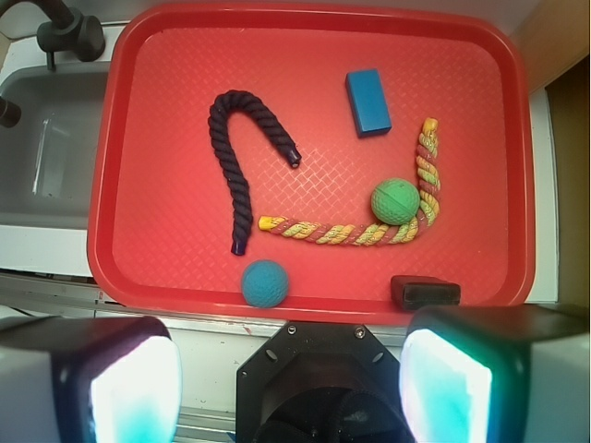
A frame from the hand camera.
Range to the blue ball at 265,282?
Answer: 25.5cm
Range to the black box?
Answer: 24.0cm
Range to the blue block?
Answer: 28.5cm
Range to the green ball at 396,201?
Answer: 25.2cm
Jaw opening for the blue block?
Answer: 3.2cm
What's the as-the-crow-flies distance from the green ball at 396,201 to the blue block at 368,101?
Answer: 10.4cm
